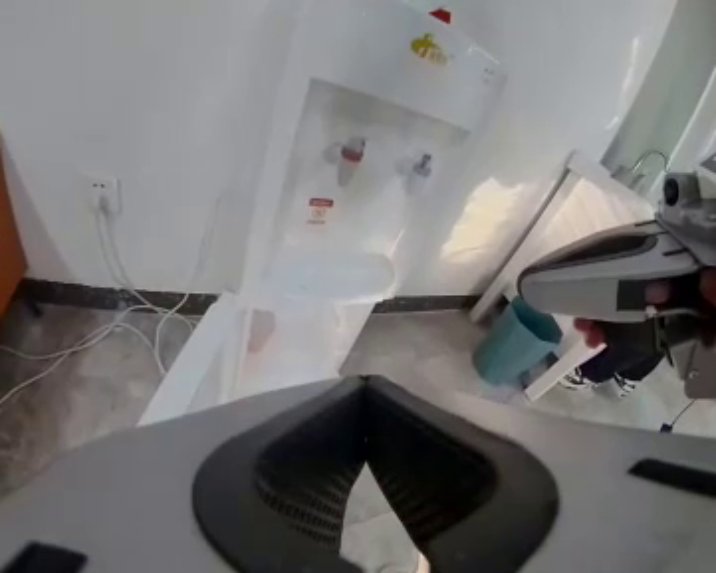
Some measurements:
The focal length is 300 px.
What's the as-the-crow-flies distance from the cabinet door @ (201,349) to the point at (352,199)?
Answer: 11.6 inches
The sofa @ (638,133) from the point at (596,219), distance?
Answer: The camera can't see the sofa from here.
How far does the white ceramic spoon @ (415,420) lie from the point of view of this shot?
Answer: I don't see a white ceramic spoon.
